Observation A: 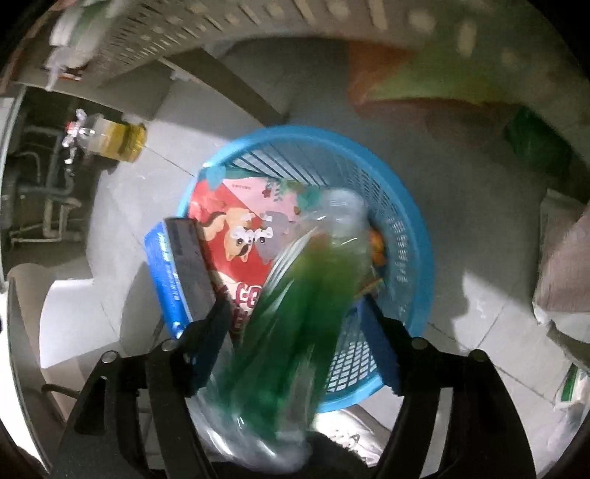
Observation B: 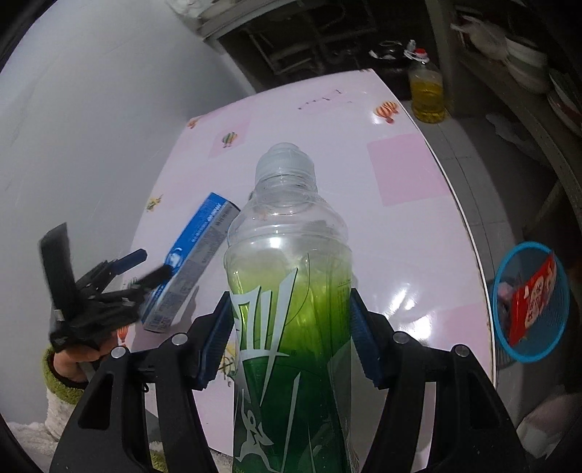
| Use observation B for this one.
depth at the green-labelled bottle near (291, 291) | 9 cm |
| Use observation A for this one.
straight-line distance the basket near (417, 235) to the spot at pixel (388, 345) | 7 cm |
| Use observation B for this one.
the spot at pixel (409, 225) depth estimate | 18 cm |
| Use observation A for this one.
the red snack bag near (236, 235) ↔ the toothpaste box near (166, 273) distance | 7 cm |
